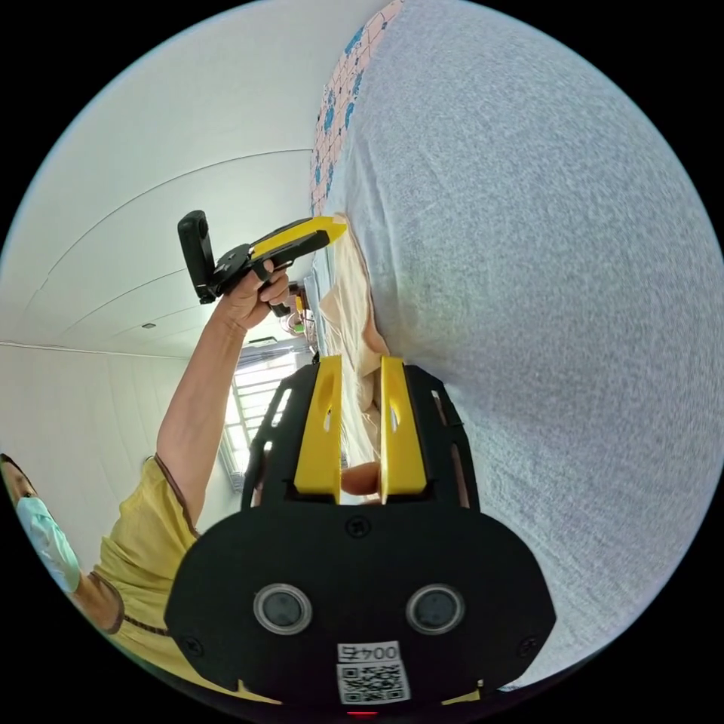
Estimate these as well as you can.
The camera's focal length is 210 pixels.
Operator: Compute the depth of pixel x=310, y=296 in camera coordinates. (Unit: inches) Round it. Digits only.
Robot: 34
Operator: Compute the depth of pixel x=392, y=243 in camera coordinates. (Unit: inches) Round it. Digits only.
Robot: 5
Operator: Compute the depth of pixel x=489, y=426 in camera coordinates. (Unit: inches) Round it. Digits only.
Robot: 3
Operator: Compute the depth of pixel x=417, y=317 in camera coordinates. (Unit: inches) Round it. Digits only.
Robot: 5
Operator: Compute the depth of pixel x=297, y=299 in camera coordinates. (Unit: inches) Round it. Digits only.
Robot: 59
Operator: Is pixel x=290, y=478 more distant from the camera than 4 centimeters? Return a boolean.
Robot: true
